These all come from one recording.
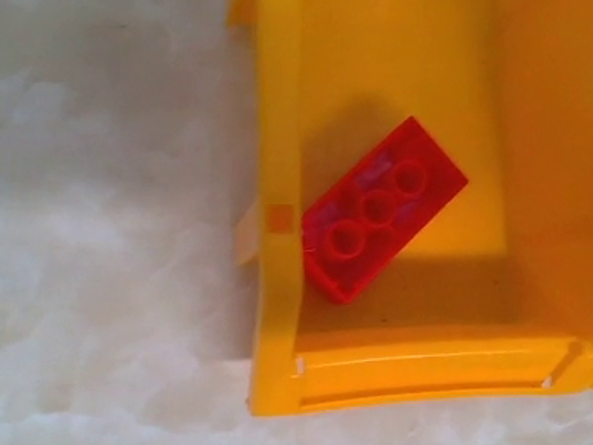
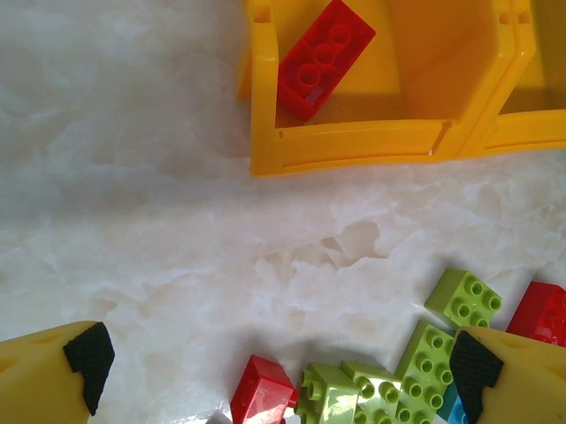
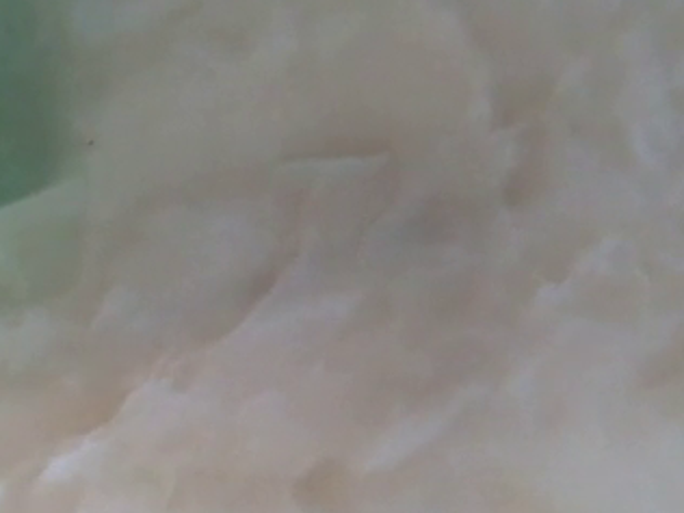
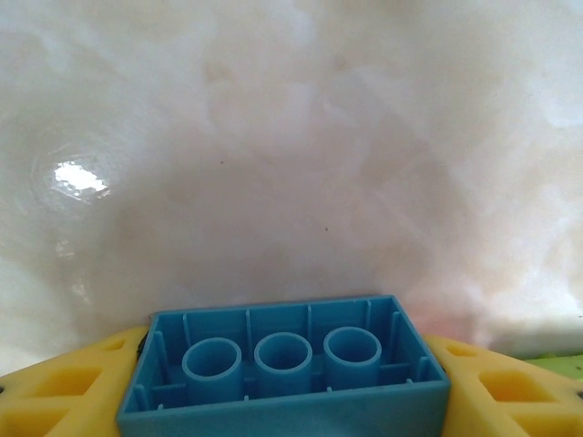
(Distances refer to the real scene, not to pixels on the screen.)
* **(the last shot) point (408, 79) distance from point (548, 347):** 101mm
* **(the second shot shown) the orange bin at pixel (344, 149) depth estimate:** 182mm
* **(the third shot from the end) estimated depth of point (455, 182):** 238mm
